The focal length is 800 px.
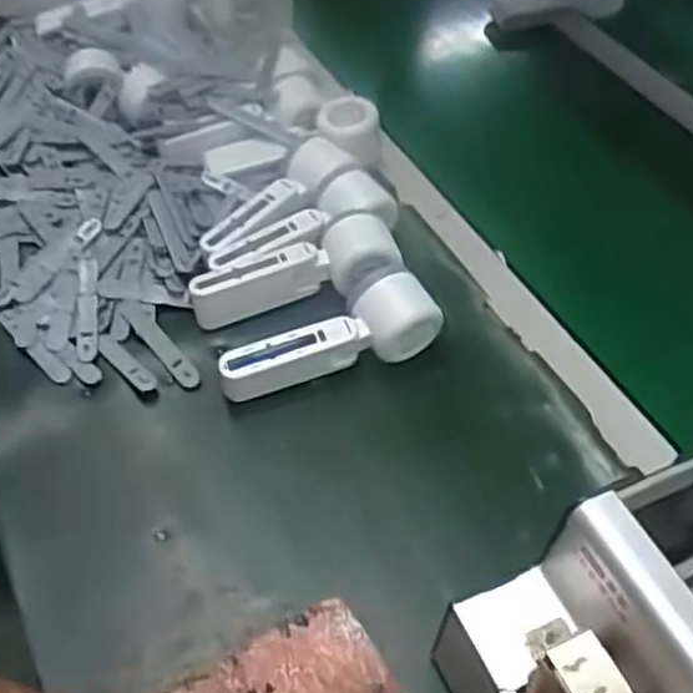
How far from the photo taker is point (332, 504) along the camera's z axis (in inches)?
21.28

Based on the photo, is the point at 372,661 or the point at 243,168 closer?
the point at 372,661

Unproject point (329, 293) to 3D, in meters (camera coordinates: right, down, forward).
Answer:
(-0.013, -0.042, 0.629)

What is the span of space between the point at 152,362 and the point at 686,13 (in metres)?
0.951

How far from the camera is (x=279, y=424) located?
0.575 meters

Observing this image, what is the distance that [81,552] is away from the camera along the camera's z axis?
505 millimetres

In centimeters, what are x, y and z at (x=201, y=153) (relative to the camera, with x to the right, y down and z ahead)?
(-13.4, -17.7, 73.1)

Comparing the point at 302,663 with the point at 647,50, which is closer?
the point at 302,663

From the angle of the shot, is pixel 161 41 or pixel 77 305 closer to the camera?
pixel 77 305

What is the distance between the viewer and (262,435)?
0.566m

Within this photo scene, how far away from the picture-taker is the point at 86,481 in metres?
0.541

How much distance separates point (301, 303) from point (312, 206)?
8.8cm

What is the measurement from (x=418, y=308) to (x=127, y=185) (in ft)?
0.974

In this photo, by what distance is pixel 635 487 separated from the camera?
391 millimetres

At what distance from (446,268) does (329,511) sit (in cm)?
23.7

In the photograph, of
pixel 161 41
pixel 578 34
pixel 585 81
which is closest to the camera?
pixel 161 41

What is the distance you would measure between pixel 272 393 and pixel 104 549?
6.20 inches

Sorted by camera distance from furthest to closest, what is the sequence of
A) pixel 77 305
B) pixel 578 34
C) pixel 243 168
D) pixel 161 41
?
pixel 578 34 > pixel 161 41 > pixel 243 168 > pixel 77 305

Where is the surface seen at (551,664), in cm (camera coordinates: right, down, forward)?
(9.6, 14.9, 37.7)

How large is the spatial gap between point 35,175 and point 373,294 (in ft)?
1.170

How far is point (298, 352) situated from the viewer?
56.8 centimetres

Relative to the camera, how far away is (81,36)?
0.826m

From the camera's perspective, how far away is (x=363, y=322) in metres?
0.582
